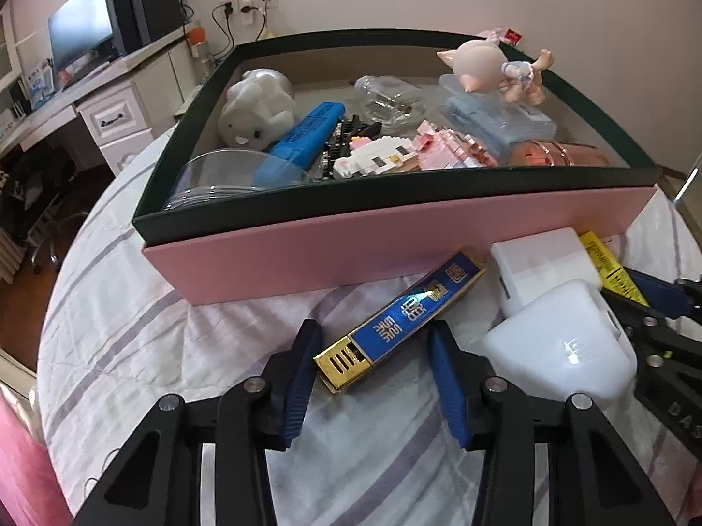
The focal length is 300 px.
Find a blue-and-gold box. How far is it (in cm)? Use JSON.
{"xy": [403, 314], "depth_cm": 11.1}
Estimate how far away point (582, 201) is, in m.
0.12
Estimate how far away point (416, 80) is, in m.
0.27
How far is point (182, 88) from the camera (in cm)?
85.6
